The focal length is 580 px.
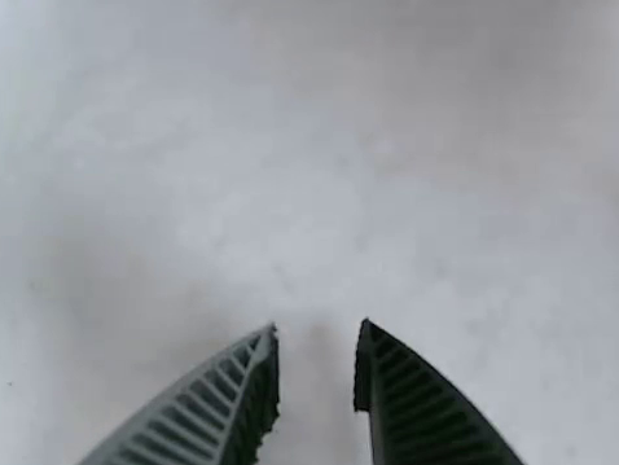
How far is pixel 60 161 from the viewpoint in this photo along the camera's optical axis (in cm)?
19.4

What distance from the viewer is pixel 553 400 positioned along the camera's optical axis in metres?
0.140

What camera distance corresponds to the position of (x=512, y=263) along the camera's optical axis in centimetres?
14.7

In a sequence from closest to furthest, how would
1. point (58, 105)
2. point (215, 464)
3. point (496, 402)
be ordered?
point (215, 464) → point (496, 402) → point (58, 105)

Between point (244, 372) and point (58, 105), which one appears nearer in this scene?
point (244, 372)

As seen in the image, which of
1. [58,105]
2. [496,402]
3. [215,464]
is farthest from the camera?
[58,105]

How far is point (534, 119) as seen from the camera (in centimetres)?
14.9

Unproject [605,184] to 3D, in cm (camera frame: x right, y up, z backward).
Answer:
(7.2, 1.2, -14.2)

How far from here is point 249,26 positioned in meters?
0.173

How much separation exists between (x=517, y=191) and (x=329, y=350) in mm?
65

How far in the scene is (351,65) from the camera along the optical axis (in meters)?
0.165

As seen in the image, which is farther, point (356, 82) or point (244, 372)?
point (356, 82)

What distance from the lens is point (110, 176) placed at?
18.7cm

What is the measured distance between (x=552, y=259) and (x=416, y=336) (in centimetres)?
3.9

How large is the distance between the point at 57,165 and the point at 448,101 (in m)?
0.126

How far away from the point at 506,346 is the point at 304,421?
57mm

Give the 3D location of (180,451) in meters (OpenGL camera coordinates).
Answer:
(-0.021, -0.035, -0.094)

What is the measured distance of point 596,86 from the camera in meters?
0.144

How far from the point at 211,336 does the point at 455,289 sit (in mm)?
71

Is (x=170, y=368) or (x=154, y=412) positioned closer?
(x=154, y=412)

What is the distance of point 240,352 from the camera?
124 millimetres

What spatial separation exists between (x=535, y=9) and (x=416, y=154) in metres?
0.047

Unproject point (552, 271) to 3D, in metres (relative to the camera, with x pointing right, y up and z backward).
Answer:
(0.060, -0.010, -0.144)
